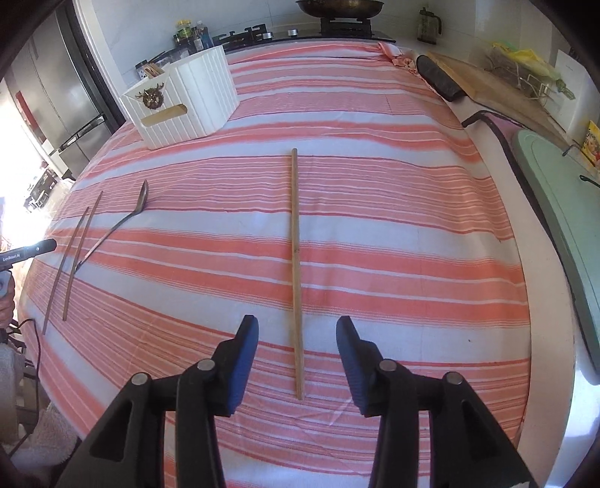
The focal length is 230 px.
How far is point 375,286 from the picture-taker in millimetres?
154

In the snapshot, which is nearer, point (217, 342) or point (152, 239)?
point (217, 342)

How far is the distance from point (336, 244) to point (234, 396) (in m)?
0.13

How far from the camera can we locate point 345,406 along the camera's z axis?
118 millimetres

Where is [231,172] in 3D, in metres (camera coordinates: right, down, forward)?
(-0.071, -0.095, 0.235)

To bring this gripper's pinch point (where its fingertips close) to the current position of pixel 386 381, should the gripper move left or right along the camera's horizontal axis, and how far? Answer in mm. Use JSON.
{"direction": "right", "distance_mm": 31}

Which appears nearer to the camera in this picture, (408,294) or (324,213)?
(408,294)

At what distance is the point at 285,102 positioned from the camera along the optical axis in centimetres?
30.3

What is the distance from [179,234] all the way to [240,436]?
0.597 feet

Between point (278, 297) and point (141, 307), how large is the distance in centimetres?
12.8

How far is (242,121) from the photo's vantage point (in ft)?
0.96

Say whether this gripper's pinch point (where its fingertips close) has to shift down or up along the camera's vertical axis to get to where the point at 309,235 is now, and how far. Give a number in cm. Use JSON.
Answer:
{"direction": "up", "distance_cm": 5.5}

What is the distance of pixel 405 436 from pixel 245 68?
0.73m

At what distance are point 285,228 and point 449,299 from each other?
0.457 ft

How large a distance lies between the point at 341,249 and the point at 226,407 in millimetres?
135

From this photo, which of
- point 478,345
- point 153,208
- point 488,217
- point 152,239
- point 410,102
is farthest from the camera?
point 410,102

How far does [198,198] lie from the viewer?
0.22 metres

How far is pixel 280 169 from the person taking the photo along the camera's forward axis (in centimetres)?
22.4

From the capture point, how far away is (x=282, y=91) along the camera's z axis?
32.9 centimetres

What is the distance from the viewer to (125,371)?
141 millimetres

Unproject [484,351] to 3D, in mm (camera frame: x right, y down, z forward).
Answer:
(133, 65, 112)

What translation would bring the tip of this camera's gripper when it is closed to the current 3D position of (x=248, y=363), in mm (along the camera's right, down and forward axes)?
(-22, 10, -35)

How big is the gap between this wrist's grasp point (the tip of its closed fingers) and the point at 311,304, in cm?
2.8

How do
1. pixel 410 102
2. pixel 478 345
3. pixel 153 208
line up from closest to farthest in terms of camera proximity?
pixel 478 345 < pixel 153 208 < pixel 410 102

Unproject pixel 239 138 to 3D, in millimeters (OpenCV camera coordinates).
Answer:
(-75, -158, 266)

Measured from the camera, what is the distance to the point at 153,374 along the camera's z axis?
0.458 feet

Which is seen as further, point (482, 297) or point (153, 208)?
point (153, 208)
